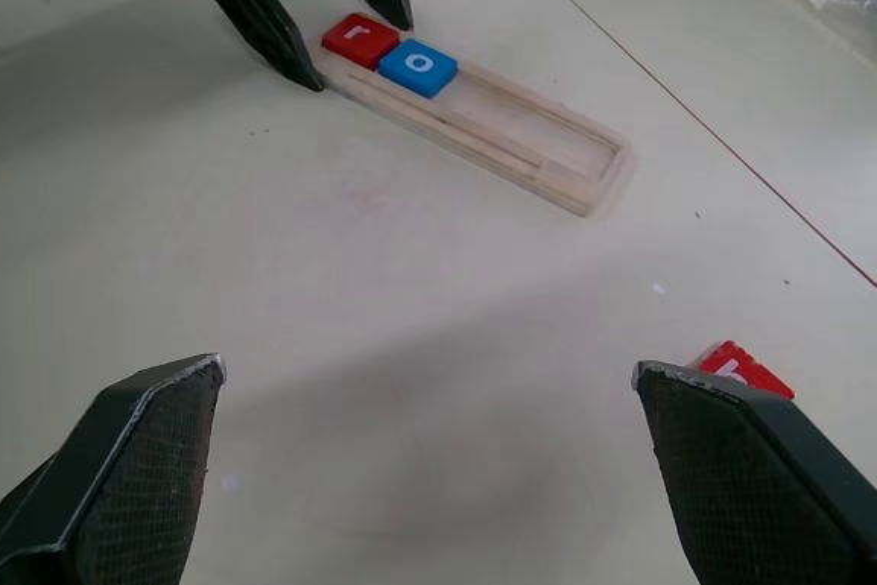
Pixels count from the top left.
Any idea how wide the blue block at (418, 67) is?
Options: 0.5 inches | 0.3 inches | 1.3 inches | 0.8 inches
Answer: 1.3 inches
